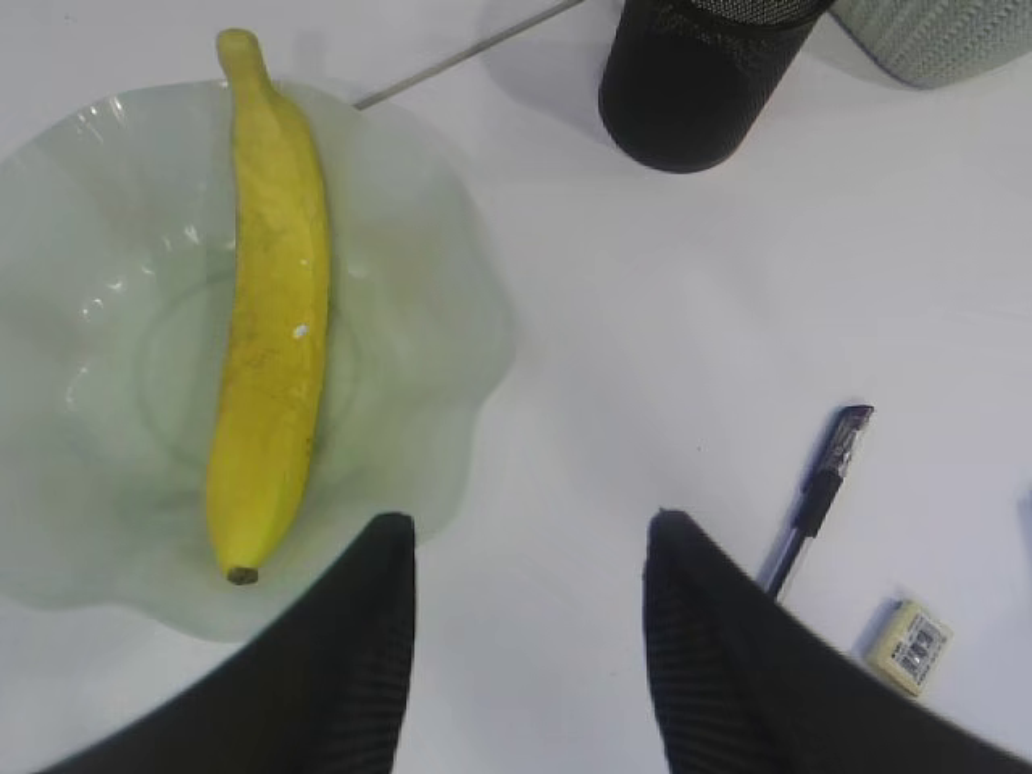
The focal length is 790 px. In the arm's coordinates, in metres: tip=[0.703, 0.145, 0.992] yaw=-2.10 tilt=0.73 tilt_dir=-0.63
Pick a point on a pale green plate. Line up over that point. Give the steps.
Pale green plate: pixel (116, 202)
Where the gripper would land: (475, 623)
Gap right in the image ≈ -0.152 m
Gap up in the image ≈ 0.161 m
Image right, in the arm's axes = (cos(yaw), sin(yaw)) = (cos(-2.10), sin(-2.10)) = (-0.505, -0.863)
Image up, in the arm's axes = (-sin(yaw), cos(yaw)) = (0.863, -0.505)
Move = gap right × image right + gap up × image up = -0.152 × (-0.505, -0.863) + 0.161 × (0.863, -0.505) = (0.216, 0.050) m
Target = tip + move = (0.703, 0.145) + (0.216, 0.050) = (0.919, 0.195) m
Length of the move = √(0.216² + 0.050²) = 0.222 m
Lined up already (within 0.02 m)? 0.222 ≥ 0.02, so no
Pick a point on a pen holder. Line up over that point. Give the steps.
Pen holder: pixel (697, 65)
Where the gripper would land: (475, 623)
Gap right in the image ≈ 0.081 m
Gap up in the image ≈ 0.216 m
Image right, in the arm's axes = (cos(yaw), sin(yaw)) = (cos(-2.10), sin(-2.10)) = (-0.505, -0.863)
Image up, in the arm's axes = (-sin(yaw), cos(yaw)) = (0.863, -0.505)
Move = gap right × image right + gap up × image up = 0.081 × (-0.505, -0.863) + 0.216 × (0.863, -0.505) = (0.146, -0.179) m
Target = tip + move = (0.703, 0.145) + (0.146, -0.179) = (0.849, -0.034) m
Length of the move = √(0.146² + (-0.179)²) = 0.231 m
Lined up already (within 0.02 m)? 0.231 ≥ 0.02, so no
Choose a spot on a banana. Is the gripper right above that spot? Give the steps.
Banana: pixel (274, 366)
Where the gripper would land: (475, 623)
Gap right in the image ≈ -0.080 m
Gap up in the image ≈ 0.090 m
Image right, in the arm's axes = (cos(yaw), sin(yaw)) = (cos(-2.10), sin(-2.10)) = (-0.505, -0.863)
Image up, in the arm's axes = (-sin(yaw), cos(yaw)) = (0.863, -0.505)
Move = gap right × image right + gap up × image up = -0.080 × (-0.505, -0.863) + 0.090 × (0.863, -0.505) = (0.118, 0.024) m
Target = tip + move = (0.703, 0.145) + (0.118, 0.024) = (0.821, 0.169) m
Length of the move = √(0.118² + 0.024²) = 0.120 m
Lined up (within 0.02 m)? 0.120 ≥ 0.02, so no
